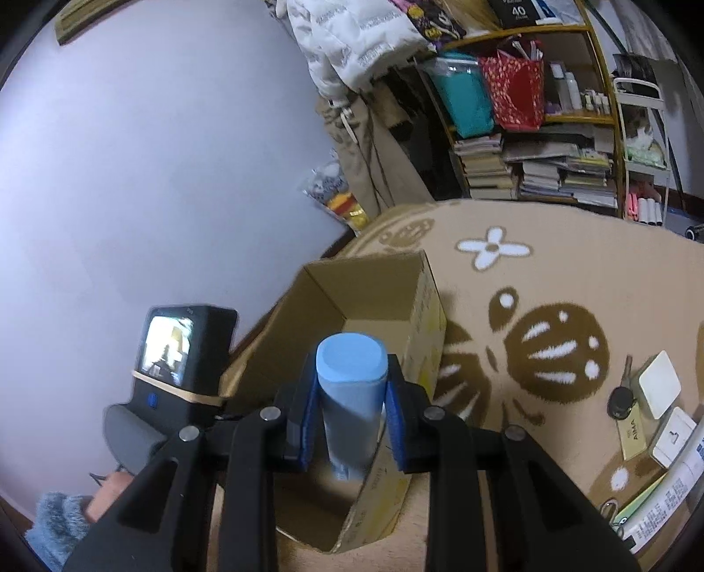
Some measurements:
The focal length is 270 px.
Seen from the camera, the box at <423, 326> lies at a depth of 21cm.
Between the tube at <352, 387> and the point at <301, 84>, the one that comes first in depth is the tube at <352, 387>.
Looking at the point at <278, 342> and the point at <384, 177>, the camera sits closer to the point at <278, 342>.
